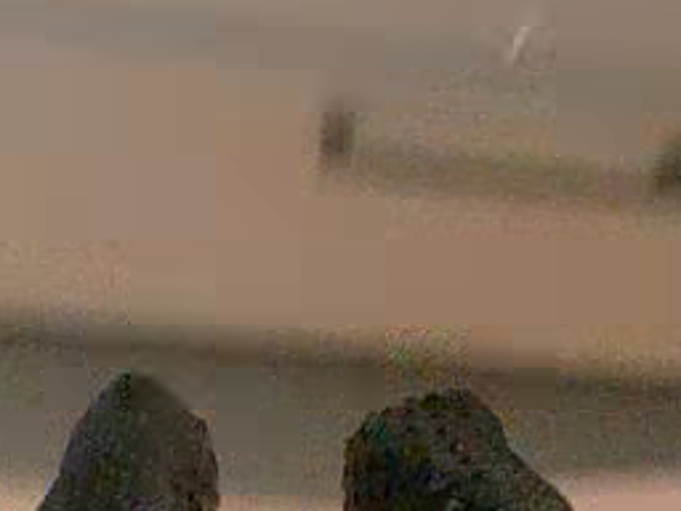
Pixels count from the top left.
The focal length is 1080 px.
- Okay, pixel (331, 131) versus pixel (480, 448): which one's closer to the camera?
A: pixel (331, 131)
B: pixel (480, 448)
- B
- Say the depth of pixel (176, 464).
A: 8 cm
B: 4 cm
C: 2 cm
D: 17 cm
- A
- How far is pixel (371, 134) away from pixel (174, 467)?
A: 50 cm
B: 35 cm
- A
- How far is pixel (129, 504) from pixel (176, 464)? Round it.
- 1 cm
